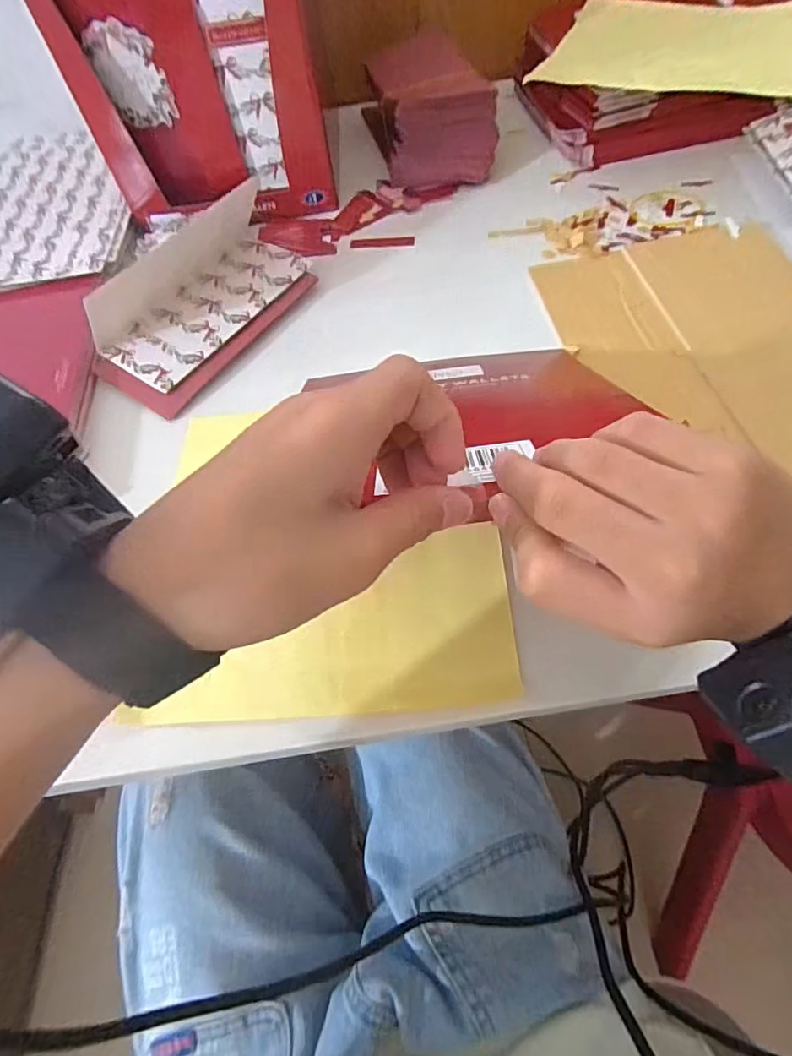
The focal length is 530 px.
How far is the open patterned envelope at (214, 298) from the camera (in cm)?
43.0
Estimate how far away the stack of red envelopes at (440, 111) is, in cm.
54.3
